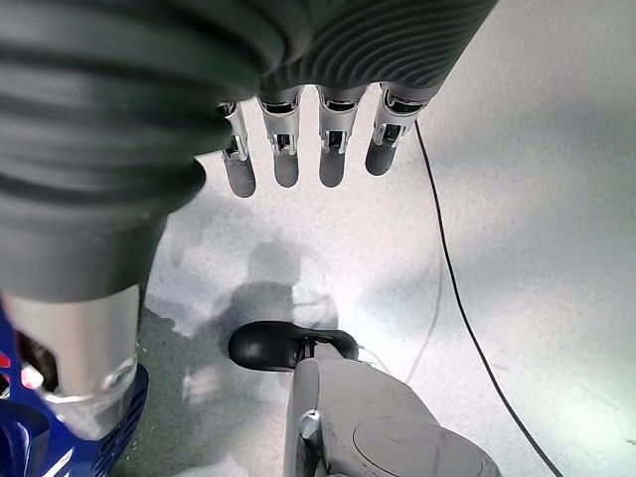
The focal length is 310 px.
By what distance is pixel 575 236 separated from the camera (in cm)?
59.4

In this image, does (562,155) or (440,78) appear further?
(562,155)

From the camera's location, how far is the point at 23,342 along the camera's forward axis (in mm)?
60

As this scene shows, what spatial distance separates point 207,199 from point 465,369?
0.531 meters

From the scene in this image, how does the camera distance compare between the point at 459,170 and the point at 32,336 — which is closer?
the point at 32,336

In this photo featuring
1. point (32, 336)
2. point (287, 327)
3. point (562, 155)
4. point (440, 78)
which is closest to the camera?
point (32, 336)

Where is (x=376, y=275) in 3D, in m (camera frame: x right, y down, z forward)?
(0.128, 0.040, 0.550)

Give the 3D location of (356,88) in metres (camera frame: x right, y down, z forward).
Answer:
(0.020, -0.062, 0.120)

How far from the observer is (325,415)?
17.6 centimetres

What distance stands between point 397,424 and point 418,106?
15.4 cm

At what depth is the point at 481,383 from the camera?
54.3cm

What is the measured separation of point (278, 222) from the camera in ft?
1.785

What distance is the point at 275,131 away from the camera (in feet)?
0.493

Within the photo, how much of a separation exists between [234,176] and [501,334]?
574mm

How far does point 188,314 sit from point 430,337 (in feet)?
1.356

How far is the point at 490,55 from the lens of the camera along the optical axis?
2.018 ft

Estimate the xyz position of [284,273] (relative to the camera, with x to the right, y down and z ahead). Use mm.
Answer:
(-32, 36, 538)

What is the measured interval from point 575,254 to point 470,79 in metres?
0.385

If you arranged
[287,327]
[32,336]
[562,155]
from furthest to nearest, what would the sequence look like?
[562,155], [287,327], [32,336]

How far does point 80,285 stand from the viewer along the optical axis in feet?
0.180

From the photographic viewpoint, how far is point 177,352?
50.9cm

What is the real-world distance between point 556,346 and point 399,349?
290mm
